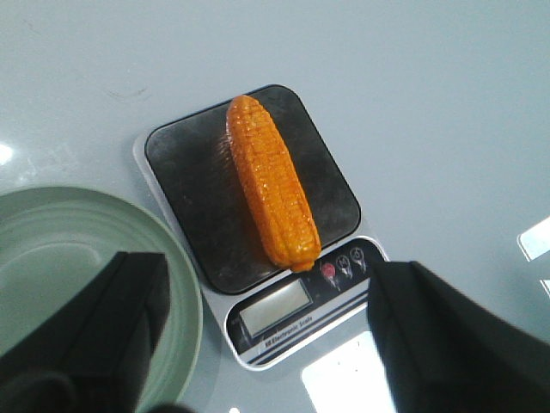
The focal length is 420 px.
Determine if the corn sits right or left of the plate at (62, 232) in the picture.
Answer:
right
Does the corn measure less than 1.7 centimeters in width? Reply YES or NO.
Answer:
NO
State whether the scale at (271, 310) lies to the right or left of the plate at (62, 232) as seen in the image.
Answer:
right
Which vertical direction in the image is the scale at (271, 310) from the plate at (62, 232)? Answer up or down.
Answer:
down
